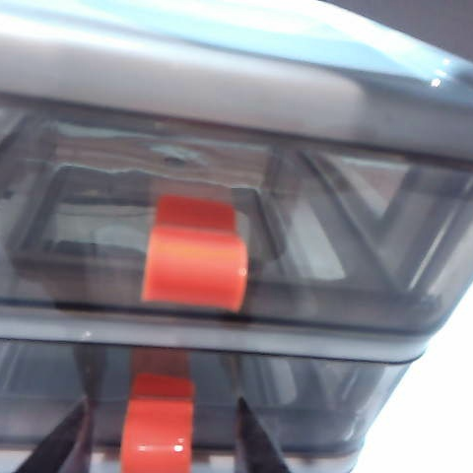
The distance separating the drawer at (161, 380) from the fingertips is 0.01 m.
